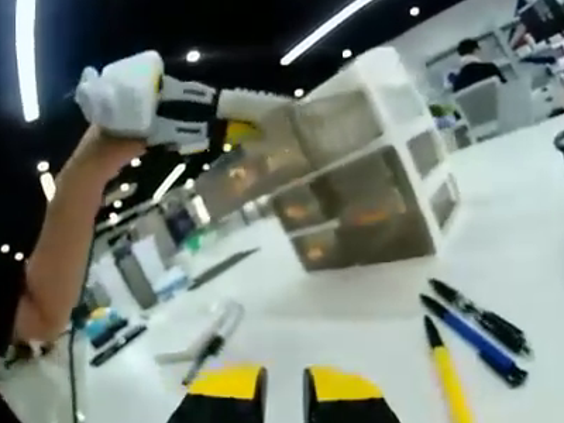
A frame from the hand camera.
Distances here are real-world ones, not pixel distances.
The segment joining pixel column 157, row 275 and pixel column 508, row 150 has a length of 1599 millimetres.
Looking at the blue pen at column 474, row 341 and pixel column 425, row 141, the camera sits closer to the blue pen at column 474, row 341.
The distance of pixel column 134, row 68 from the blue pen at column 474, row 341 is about 340 millimetres.
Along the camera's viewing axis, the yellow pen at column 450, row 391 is 126 millimetres out.
